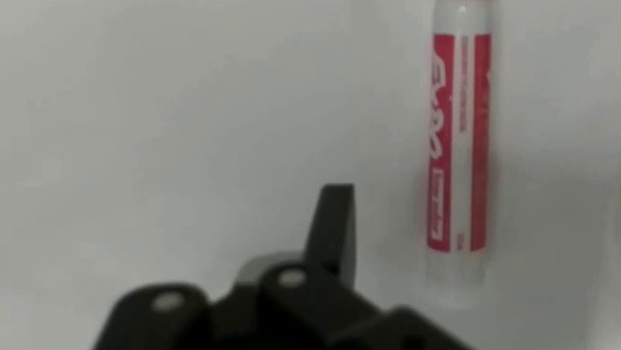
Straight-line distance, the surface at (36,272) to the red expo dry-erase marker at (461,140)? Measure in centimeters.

Around 13.2 centimeters.

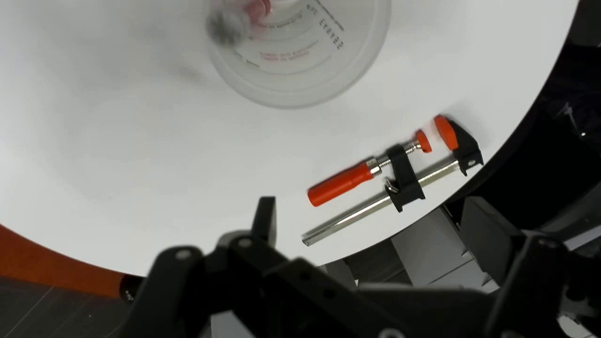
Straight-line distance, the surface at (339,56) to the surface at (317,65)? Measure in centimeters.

Around 1.4 centimeters.

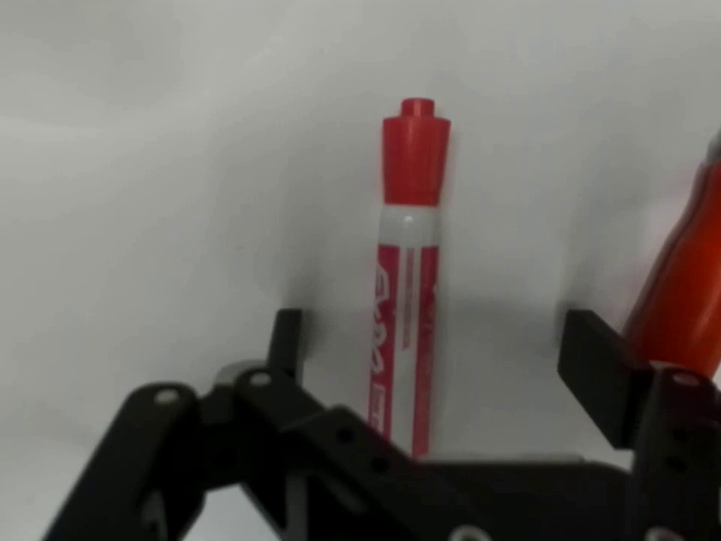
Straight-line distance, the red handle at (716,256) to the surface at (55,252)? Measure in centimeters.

Around 18.8 centimeters.

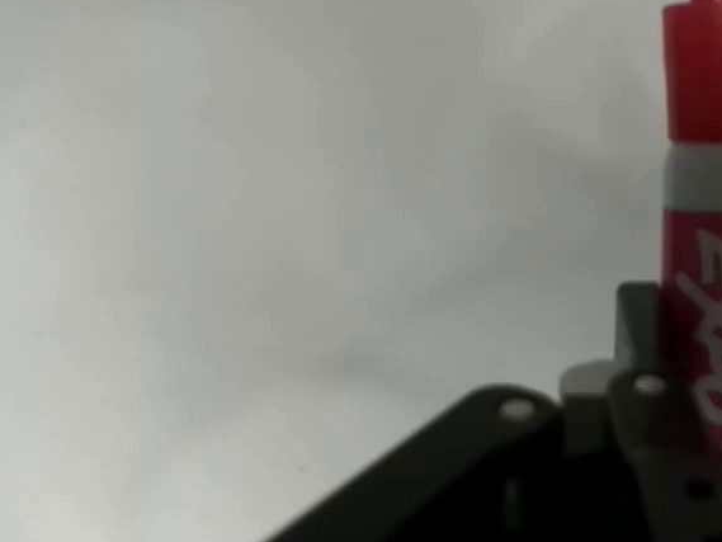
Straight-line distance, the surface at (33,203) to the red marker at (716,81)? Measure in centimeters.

Around 20.9 centimeters.

